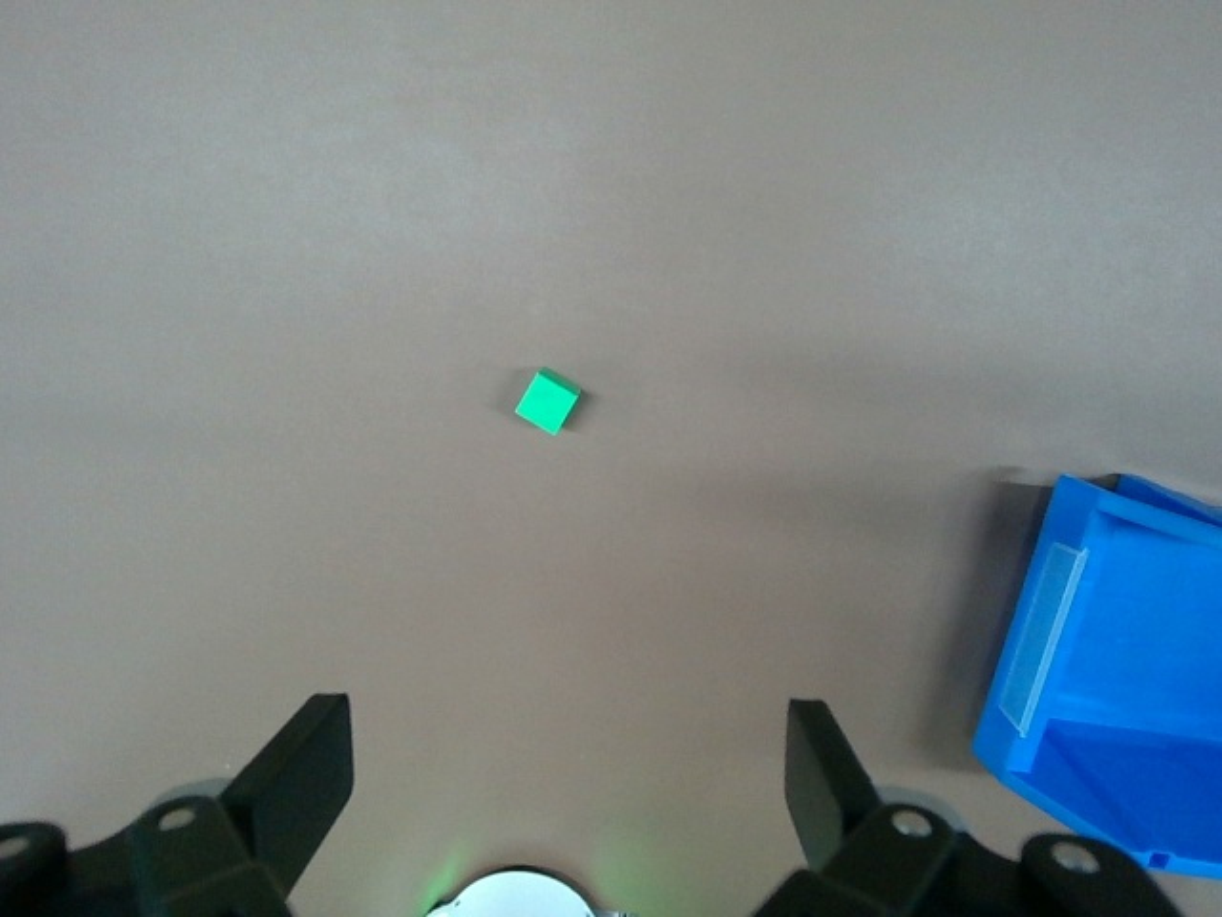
The estimated width of the green cube is 35 mm.
